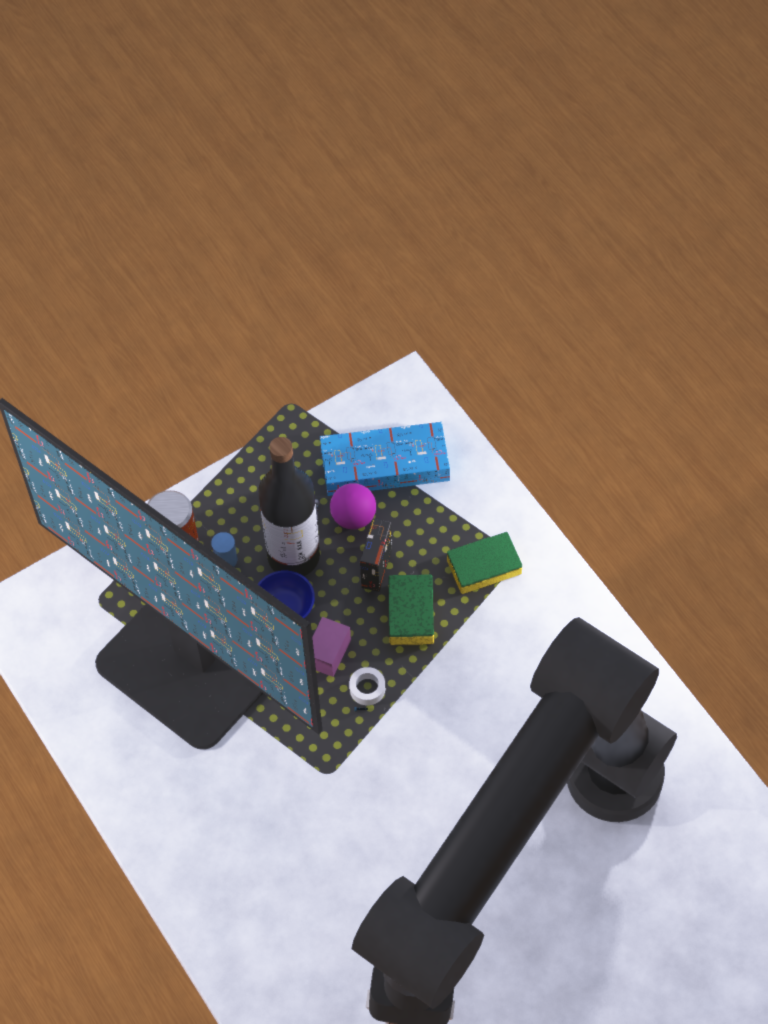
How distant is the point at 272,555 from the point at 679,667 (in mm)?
1231

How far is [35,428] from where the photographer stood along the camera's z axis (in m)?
2.553

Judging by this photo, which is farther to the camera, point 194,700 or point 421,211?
point 421,211

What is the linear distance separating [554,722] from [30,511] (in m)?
2.038

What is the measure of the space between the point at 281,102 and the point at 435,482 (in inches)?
71.61

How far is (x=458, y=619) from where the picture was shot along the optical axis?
2.915 m

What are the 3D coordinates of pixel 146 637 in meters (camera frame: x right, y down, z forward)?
(-0.335, 0.177, 2.899)

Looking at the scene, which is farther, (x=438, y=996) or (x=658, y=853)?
(x=658, y=853)

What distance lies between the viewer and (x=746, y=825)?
2.755 m

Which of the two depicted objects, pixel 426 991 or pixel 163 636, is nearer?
pixel 426 991

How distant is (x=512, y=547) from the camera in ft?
9.646

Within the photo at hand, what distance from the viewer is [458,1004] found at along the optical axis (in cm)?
264.2

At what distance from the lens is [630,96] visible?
180.42 inches

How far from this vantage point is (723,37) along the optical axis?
466.3 centimetres

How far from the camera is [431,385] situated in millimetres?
3112

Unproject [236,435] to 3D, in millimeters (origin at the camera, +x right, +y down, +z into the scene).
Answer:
(-299, -155, 4162)

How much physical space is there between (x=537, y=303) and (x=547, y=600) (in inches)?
58.84
